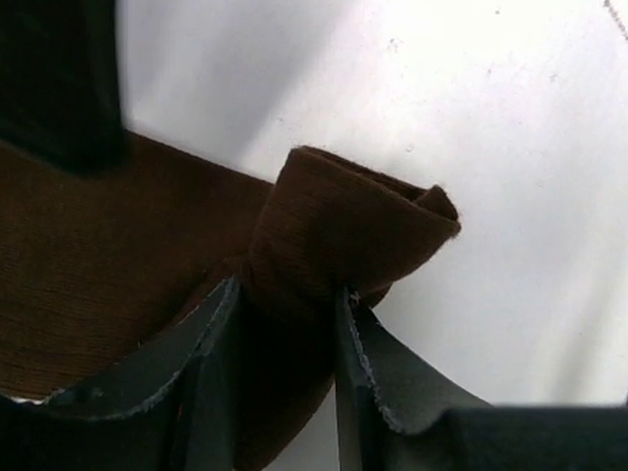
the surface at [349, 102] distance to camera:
189 mm.
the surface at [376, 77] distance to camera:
192 mm.
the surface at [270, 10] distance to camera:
193 mm.
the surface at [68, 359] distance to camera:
153 mm.
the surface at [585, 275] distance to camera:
184 mm.
